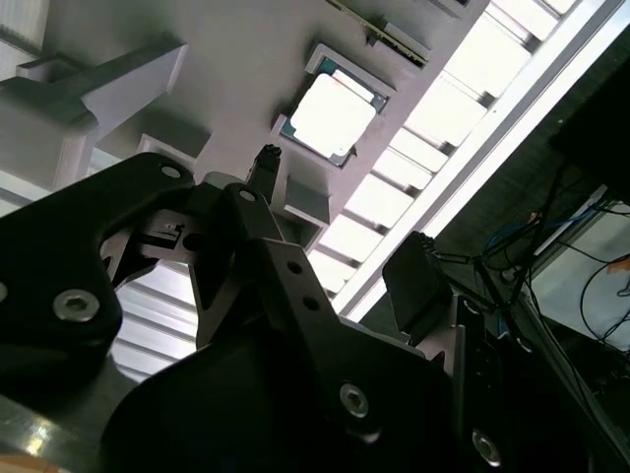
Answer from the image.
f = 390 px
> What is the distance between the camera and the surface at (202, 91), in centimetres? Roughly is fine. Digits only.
25
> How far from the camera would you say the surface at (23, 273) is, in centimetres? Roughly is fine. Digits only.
6
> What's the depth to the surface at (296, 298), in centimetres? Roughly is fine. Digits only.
8
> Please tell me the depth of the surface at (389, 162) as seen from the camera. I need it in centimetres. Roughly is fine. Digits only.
28
